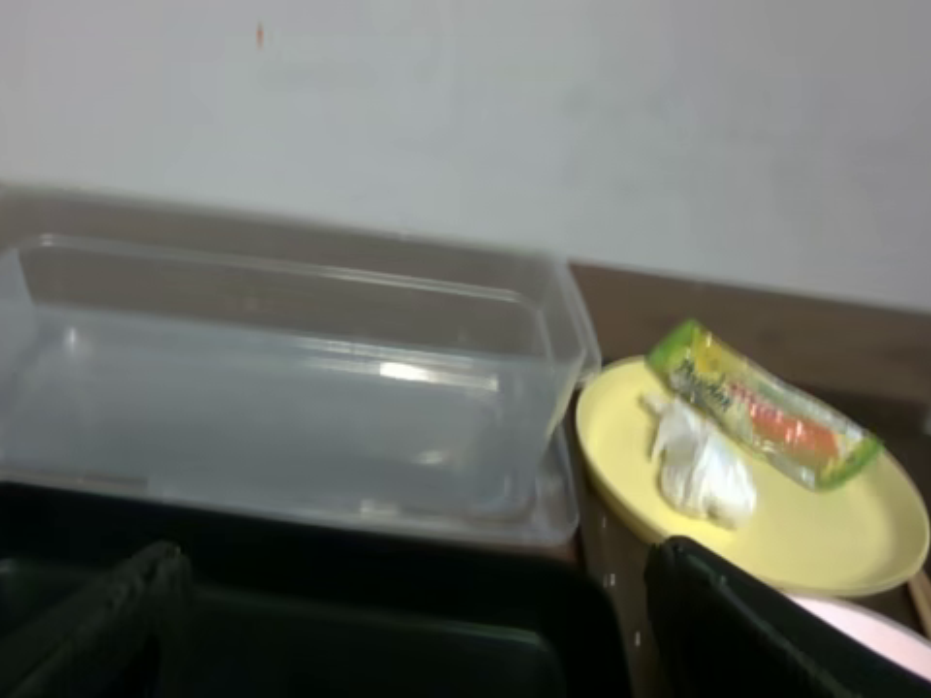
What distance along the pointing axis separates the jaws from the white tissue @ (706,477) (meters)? 0.188 meters.
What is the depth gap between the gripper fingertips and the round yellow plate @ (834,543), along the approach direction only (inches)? 6.9 inches.
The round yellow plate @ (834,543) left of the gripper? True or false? False.
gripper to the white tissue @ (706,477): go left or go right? Right.
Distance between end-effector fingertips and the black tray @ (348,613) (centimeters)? 18.6 centimeters.
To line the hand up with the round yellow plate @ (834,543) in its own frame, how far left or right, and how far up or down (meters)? 0.218 meters to the right, 0.161 meters down.
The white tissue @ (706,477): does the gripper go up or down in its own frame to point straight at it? Down.
